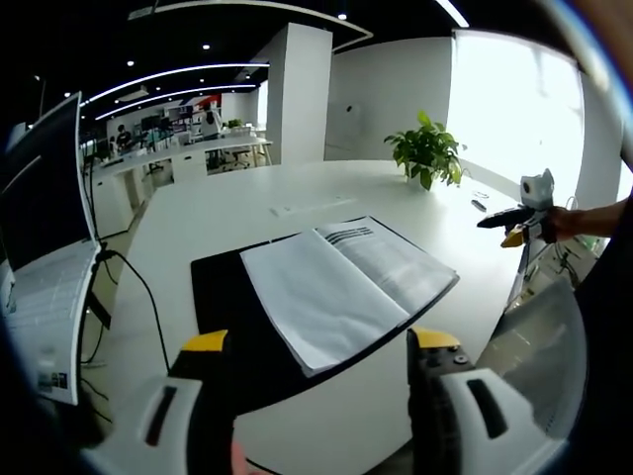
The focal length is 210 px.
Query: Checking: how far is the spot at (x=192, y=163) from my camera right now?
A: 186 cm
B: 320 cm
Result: A: 186 cm
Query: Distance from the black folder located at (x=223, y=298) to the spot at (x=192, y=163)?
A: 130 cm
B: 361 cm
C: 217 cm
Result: C: 217 cm
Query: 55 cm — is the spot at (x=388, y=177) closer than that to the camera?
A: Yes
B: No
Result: B: No
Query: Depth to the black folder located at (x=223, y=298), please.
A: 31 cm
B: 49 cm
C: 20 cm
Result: A: 31 cm
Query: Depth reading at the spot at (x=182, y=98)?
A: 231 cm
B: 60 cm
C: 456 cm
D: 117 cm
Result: C: 456 cm
